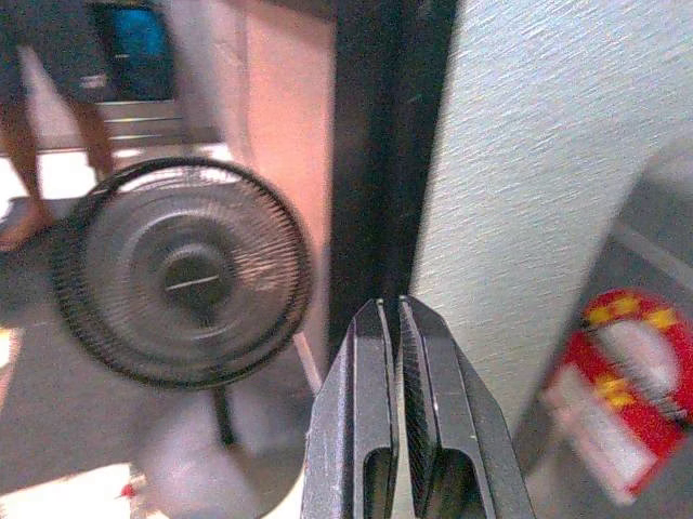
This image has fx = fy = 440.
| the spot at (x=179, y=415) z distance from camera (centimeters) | 86.2 |
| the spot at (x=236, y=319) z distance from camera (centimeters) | 59.1 |
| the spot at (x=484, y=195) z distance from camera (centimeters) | 32.3 |
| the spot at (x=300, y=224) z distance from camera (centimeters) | 59.9 |
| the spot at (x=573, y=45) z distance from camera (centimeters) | 27.9 |
